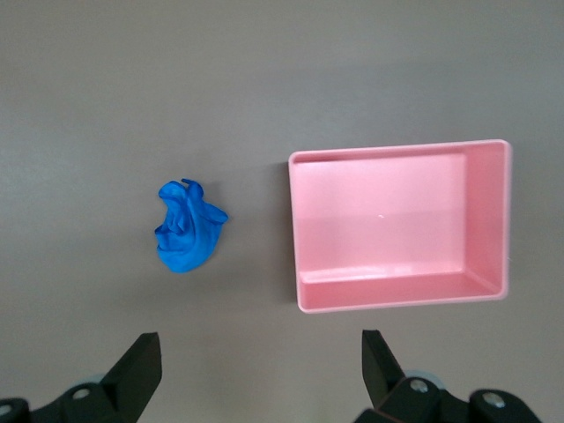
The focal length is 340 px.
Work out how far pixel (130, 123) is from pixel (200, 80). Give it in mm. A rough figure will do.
137 mm
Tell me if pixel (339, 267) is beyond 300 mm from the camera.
Yep
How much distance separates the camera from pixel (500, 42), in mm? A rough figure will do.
560 mm
